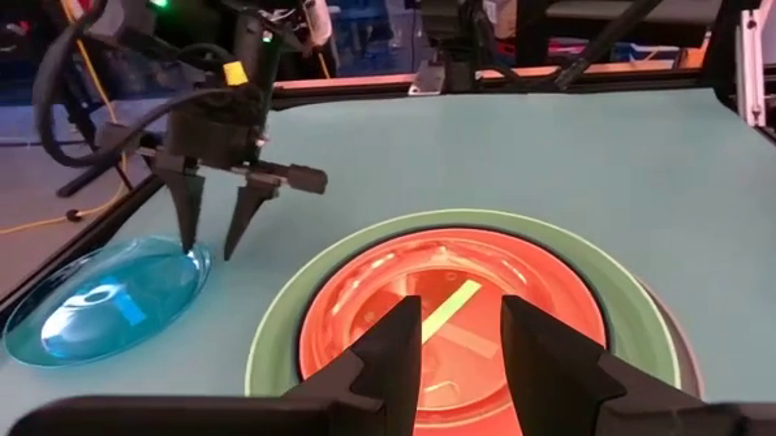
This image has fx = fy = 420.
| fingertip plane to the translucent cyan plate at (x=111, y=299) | 231mm |
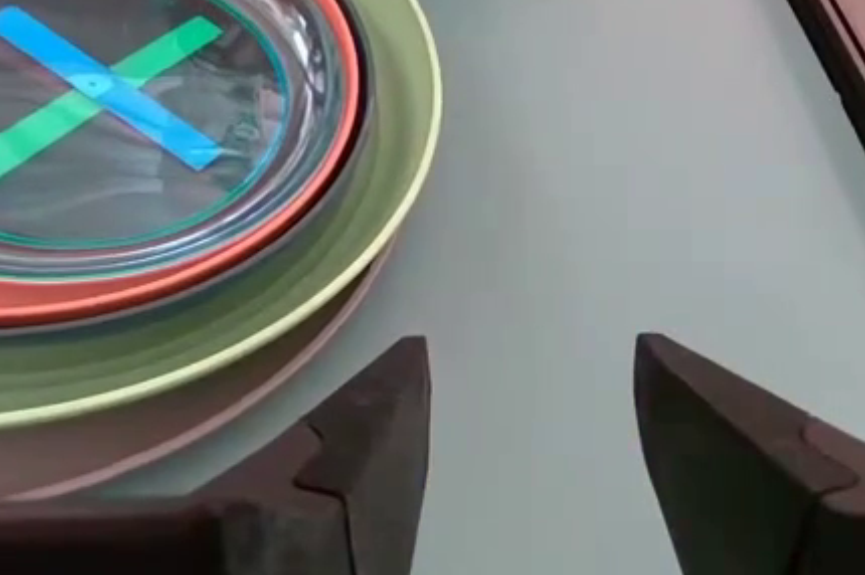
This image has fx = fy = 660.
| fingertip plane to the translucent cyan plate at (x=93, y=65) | 124mm |
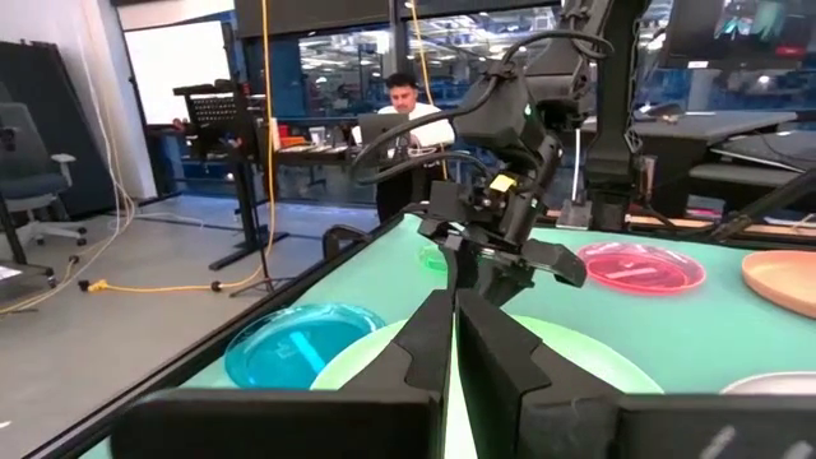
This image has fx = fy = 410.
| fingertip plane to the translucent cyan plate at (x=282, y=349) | 259mm |
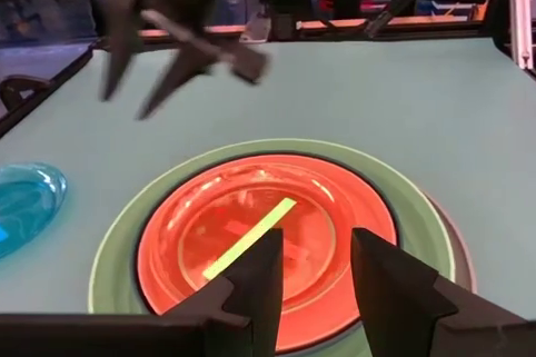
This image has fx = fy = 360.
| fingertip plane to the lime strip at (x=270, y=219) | 176mm |
